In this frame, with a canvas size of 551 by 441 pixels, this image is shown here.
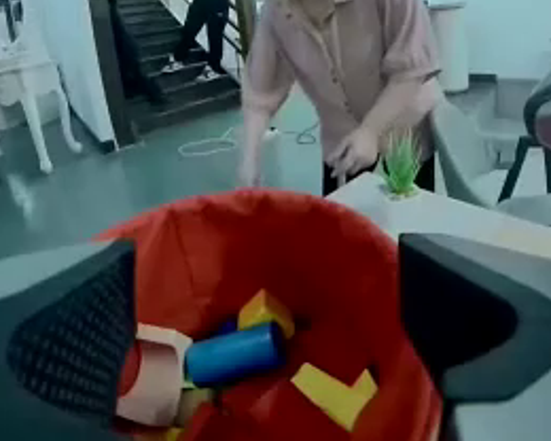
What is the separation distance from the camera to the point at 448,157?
26.98 inches

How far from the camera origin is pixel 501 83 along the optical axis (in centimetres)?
234.8

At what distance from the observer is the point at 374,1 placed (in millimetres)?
559

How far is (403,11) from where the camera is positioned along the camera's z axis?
0.555 metres

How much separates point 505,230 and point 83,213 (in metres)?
1.776

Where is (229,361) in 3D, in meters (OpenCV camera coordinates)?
(-0.028, 0.093, 0.218)

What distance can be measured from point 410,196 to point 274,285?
27.4 centimetres

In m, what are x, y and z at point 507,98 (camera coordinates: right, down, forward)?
(2.062, -0.891, 2.339)

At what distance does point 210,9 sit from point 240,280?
9.856 ft

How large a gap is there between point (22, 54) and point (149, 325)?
101.16 inches

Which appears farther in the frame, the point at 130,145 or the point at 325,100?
the point at 130,145

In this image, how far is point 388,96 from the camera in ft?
2.161

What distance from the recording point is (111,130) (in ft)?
7.140

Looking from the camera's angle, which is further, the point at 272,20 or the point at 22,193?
the point at 22,193

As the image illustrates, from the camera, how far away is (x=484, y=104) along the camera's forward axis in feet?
7.007

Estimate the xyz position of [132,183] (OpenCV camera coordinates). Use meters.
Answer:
(-0.841, -0.179, 1.826)

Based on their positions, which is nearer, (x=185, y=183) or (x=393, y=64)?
(x=393, y=64)

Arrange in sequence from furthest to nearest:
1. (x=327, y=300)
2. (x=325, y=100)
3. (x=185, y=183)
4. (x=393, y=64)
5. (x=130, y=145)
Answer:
1. (x=130, y=145)
2. (x=185, y=183)
3. (x=325, y=100)
4. (x=393, y=64)
5. (x=327, y=300)

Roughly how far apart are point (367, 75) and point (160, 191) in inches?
54.14

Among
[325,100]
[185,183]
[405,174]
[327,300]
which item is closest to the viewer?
[327,300]

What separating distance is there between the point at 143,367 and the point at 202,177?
167.5cm

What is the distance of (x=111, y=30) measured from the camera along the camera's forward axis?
182.9 cm

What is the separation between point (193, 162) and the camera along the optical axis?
198.2 cm
